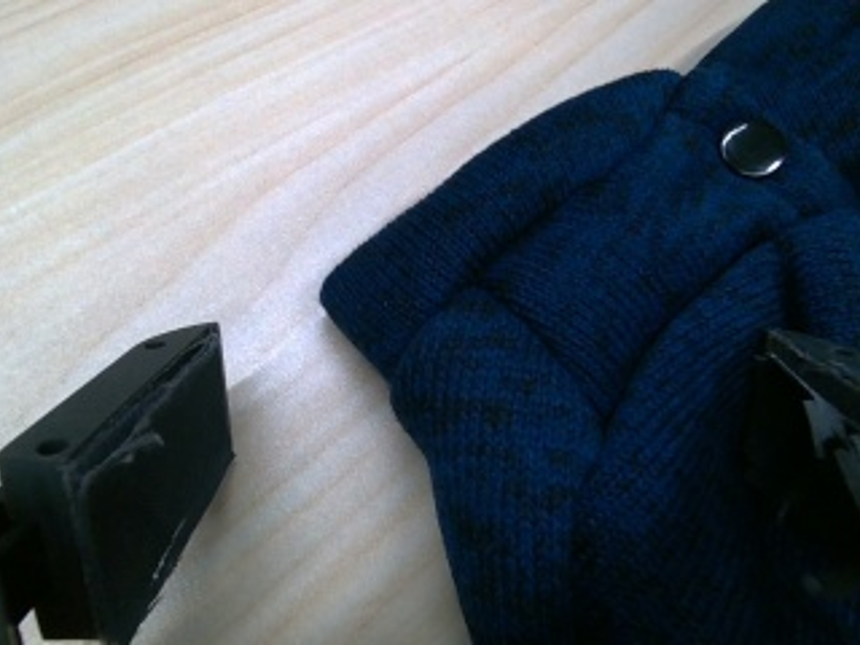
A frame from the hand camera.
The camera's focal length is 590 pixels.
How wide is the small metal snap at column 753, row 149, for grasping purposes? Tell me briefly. The small metal snap at column 753, row 149: about 1.1 cm.
